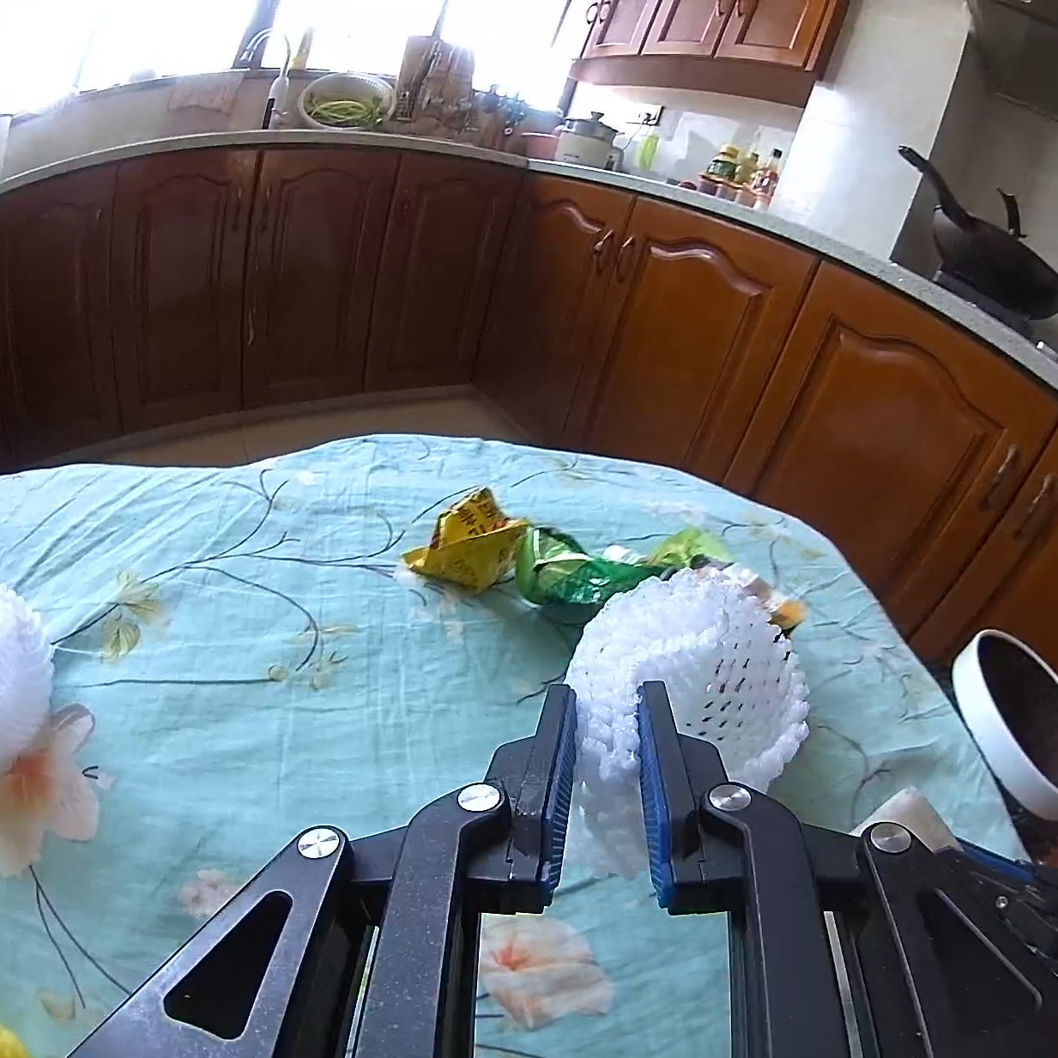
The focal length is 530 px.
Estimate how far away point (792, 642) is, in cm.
35.9
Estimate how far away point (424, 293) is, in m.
1.238
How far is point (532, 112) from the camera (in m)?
1.266
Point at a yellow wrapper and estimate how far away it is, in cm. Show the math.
Position in the image: (475, 540)
Opposite edges: (438, 517), (502, 574)
Apparent size = √((502 − 438)² + (574 − 517)²) = 86 px
Actual size ≈ 4.9 cm
Depth = focal length × actual size / apparent size = 530 × 4.9 / 86 = 30.2 cm
